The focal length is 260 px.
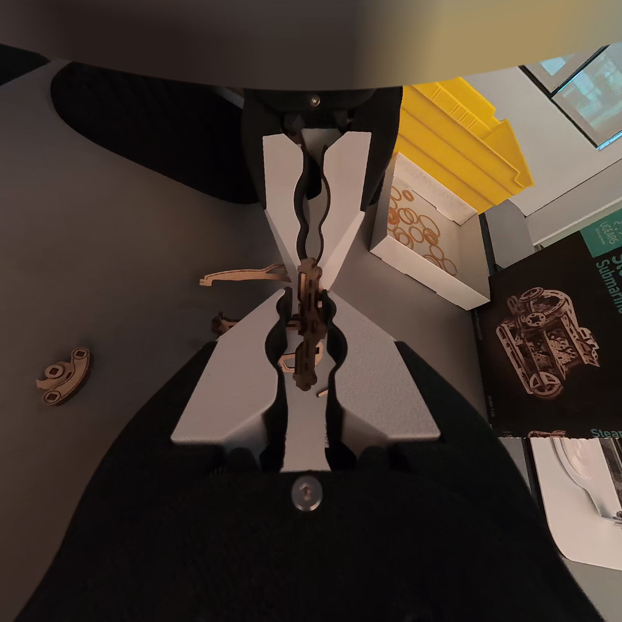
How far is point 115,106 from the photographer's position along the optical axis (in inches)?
8.41

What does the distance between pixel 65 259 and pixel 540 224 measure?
365.2 centimetres

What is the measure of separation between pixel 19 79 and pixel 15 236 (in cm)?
14.7

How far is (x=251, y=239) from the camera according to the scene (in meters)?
0.246

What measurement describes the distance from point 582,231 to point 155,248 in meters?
0.411

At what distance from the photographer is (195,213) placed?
0.754 ft

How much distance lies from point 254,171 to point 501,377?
0.327m

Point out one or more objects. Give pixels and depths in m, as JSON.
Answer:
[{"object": "black printed cardboard box", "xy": [552, 336], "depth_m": 0.264}, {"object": "yellow plastic bin", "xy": [464, 144], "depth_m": 0.356}, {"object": "assembly", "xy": [308, 339], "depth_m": 0.147}]

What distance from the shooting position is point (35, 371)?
0.473 feet

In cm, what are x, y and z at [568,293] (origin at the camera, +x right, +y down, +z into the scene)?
(26.1, -1.8, 26.4)

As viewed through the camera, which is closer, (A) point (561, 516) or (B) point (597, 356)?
(B) point (597, 356)

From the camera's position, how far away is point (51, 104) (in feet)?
0.687

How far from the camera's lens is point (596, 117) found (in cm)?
215.0

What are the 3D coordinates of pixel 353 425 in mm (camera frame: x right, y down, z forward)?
(11, 30, 69)

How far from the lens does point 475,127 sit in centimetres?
49.7

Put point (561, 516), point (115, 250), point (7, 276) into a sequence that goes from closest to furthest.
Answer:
point (7, 276)
point (115, 250)
point (561, 516)

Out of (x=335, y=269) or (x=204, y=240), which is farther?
(x=204, y=240)

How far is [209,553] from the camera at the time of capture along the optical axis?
0.140 feet
